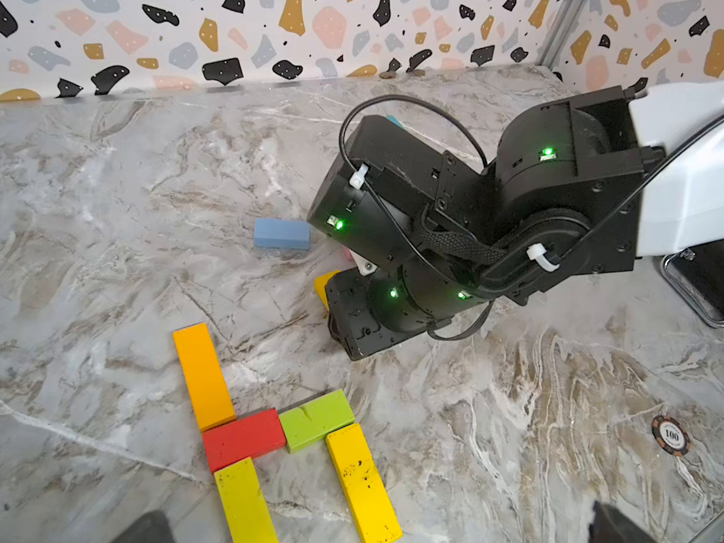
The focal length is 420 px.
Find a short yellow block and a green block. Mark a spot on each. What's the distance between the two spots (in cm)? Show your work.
Short yellow block: pixel (193, 340), depth ≈ 37.5 cm
Green block: pixel (326, 412), depth ≈ 36.5 cm
Offset in the image plane ≈ 13.3 cm
Depth offset = 37.5 - 36.5 = 1.0 cm
Total distance = √(offset in the image plane² + depth offset²) = √(13.3² + 1.0²) = 13.3 cm
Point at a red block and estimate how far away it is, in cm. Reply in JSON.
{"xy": [251, 436], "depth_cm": 34.1}
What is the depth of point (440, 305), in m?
0.27
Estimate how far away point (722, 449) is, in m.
0.44
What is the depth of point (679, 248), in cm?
18.8
